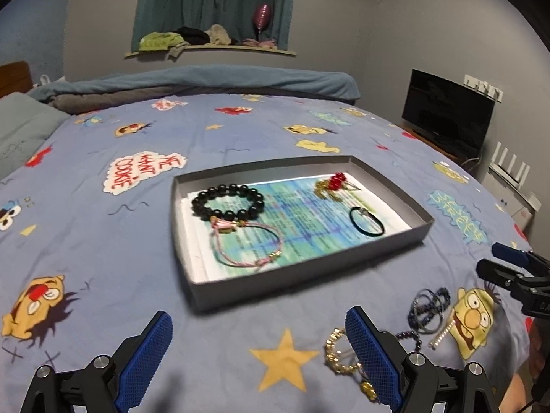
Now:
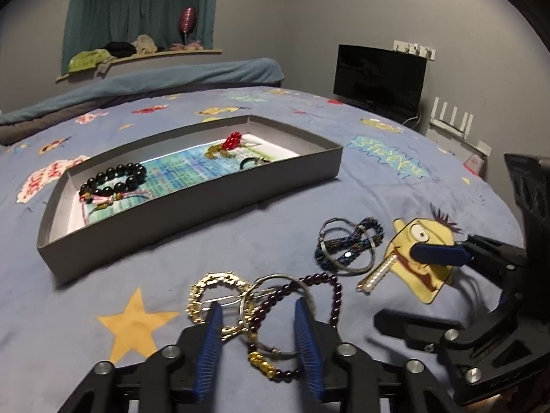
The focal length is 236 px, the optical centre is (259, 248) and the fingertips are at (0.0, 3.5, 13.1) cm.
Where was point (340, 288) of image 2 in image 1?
[420, 343]
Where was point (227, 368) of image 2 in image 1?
[346, 394]
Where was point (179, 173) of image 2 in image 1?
[296, 209]
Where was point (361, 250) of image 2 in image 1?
[434, 314]
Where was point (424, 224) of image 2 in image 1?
[477, 294]
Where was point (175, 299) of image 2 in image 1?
[316, 341]
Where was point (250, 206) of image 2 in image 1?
[364, 263]
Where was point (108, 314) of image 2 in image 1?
[261, 349]
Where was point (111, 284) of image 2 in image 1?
[261, 321]
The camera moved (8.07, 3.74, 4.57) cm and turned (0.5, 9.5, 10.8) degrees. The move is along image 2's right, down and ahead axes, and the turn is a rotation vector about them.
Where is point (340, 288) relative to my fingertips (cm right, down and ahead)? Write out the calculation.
Same point in image 1: (420, 343)
Lens distortion: too large to triangulate
Depth by eye ≈ 14.6 cm
Right of the camera ≈ 5.3 cm
Down from the camera ≈ 2.6 cm
Offset = (right, down, depth) − fingertips = (5.3, 2.6, 14.6) − (0.0, 3.5, 13.1) = (5.3, -0.9, 1.5) cm
Between the fingers? no
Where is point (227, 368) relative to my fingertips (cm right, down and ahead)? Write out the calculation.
Same point in image 1: (346, 394)
Lens distortion: too large to triangulate
Depth by eye ≈ 11.2 cm
Right of the camera ≈ -1.7 cm
Down from the camera ≈ 6.3 cm
Offset = (right, down, depth) − fingertips = (-1.7, 6.3, 11.2) − (0.0, 3.5, 13.1) = (-1.7, 2.8, -1.9) cm
Between the fingers? no
